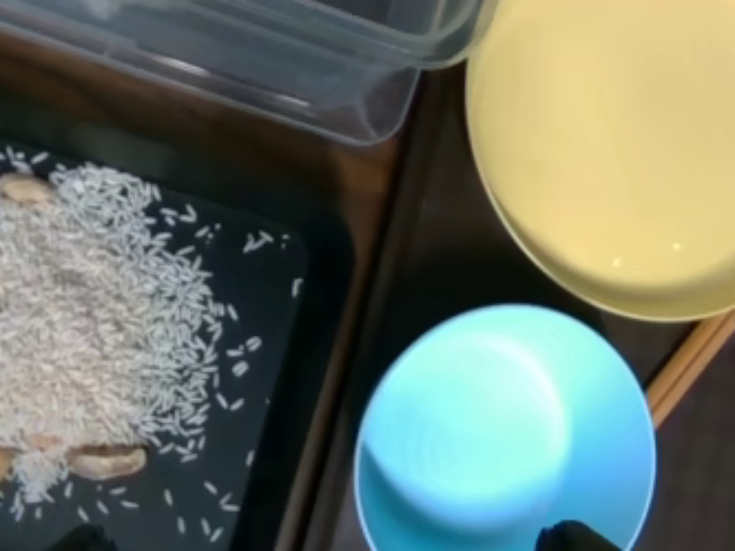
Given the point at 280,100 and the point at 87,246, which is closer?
the point at 87,246

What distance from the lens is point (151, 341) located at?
0.280 m

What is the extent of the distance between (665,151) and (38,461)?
300mm

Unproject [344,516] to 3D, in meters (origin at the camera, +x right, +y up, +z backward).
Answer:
(-0.010, -0.101, -0.297)

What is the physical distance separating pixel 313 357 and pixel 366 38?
0.134 m

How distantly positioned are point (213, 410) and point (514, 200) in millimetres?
156

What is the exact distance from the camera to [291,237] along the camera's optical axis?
0.296 meters

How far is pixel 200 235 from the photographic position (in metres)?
0.287

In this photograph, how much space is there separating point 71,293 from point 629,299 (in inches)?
9.33

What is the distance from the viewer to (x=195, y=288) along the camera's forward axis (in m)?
0.286

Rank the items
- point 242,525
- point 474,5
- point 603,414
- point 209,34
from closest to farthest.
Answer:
point 474,5
point 209,34
point 242,525
point 603,414

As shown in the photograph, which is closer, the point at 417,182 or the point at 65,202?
the point at 65,202

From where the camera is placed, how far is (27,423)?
265 mm

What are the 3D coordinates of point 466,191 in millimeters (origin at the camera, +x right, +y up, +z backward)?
(41, 36, -313)

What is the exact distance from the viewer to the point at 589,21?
32.9 centimetres

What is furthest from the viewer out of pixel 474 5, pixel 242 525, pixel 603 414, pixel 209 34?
pixel 603 414

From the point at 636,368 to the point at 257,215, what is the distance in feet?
0.600

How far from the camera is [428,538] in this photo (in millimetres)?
300

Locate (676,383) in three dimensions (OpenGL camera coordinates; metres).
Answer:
(0.140, -0.050, -0.334)

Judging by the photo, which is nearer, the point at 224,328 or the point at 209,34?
the point at 209,34

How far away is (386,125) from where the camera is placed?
303mm

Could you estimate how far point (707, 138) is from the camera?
0.343 meters
